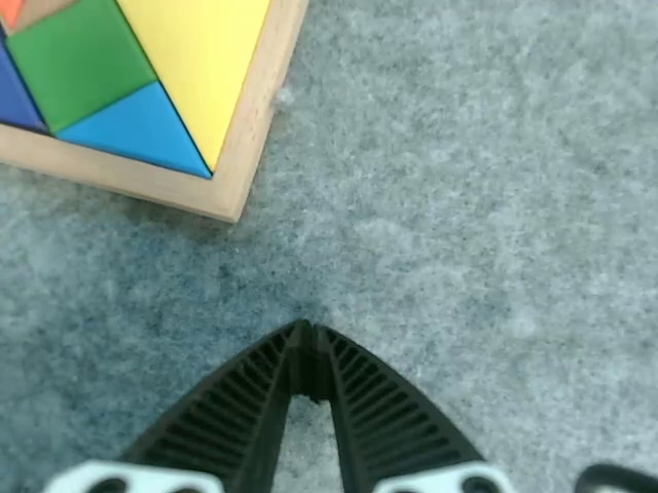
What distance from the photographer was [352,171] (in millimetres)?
140

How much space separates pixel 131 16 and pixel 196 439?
4.72 inches

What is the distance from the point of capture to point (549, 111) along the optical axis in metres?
0.145

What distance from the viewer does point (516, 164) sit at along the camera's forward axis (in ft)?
0.464

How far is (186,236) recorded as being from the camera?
0.135m

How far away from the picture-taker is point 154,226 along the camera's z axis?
13.5 centimetres

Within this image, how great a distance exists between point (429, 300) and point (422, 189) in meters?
0.033

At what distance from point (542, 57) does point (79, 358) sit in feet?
0.541

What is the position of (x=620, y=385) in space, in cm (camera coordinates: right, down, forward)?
(7.8, 3.9, 13.0)

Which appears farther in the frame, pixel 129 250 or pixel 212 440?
pixel 129 250

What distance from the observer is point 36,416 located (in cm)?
12.6

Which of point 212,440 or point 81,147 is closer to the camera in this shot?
point 212,440

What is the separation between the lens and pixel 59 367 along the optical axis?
128 mm

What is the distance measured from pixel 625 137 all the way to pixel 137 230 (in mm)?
150

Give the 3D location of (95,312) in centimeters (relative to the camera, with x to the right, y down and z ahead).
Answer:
(-6.9, 1.8, 13.1)

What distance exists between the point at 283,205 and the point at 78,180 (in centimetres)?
5.7

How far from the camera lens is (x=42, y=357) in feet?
0.421

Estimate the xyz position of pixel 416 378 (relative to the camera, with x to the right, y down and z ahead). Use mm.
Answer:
(21, 37, 130)

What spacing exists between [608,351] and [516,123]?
72 millimetres

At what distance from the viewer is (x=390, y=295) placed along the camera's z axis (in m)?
0.134
